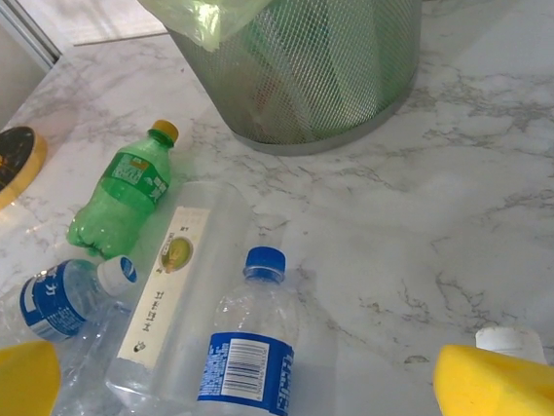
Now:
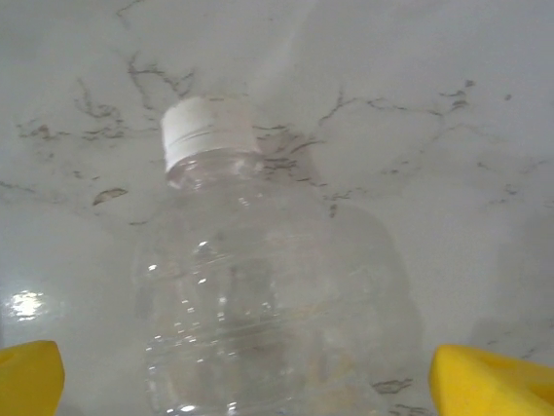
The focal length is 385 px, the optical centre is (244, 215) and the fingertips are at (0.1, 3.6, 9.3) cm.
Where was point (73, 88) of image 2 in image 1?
[397, 284]
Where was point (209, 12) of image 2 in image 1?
[499, 254]
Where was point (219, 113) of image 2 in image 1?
[526, 342]
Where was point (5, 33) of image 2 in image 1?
[357, 241]
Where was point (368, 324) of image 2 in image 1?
out of view
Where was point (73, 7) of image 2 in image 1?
[401, 234]
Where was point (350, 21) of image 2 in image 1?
out of view
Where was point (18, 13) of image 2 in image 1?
[366, 231]
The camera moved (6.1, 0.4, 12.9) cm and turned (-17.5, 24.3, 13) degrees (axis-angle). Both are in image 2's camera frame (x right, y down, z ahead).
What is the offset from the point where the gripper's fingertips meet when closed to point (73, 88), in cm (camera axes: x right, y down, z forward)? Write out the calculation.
Match in image 1: (397, 284)
Lens distortion: small
Without the rotation = (397, 284) rotated by (17.5, -24.3, -13) degrees = (224, 148)
Disparity in x = 224 - 73 = 151 px
Pixels from centre = 224 - 244 = -20 px
Depth = (focal length × move right - pixels from centre × move ahead) / disparity = (385 × 6.1 - (-20) × 12.9) / 151 = (2348.5 - (-258)) / 151 = 2606.5 / 151 = 17.3 cm
Right of the camera = (x - centre x) × depth / focal length = (73 - 244) × 17.3 / 385 = -7.7 cm
Down from the camera = (y - centre y) × depth / focal length = (88 - 215) × 17.3 / 385 = -5.7 cm
From the fingertips = (right, down, depth) - fingertips = (-7.7, -5.7, 17.3) - (0.1, 3.6, 9.3) = (-7.8, -9.3, 8.0) cm
Would closing now pinch that exact spot? no
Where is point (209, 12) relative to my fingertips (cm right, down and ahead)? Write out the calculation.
Match in image 1: (499, 254)
Lens distortion: small
Without the rotation = (499, 254) rotated by (17.5, -24.3, -13) degrees = (300, 103)
Disparity in x = 300 - 209 = 91 px
Pixels from centre = 300 - 244 = 56 px
Depth = (focal length × move right - pixels from centre × move ahead) / disparity = (385 × 6.1 - 56 × 12.9) / 91 = (2348.5 - 722.4) / 91 = 1626.1 / 91 = 17.9 cm
Right of the camera ≈ -1.6 cm
Down from the camera ≈ -9.6 cm
From the fingertips = (right, down, depth) - fingertips = (-1.6, -9.6, 17.9) - (0.1, 3.6, 9.3) = (-1.7, -13.2, 8.6) cm
Would closing now pinch that exact spot? no
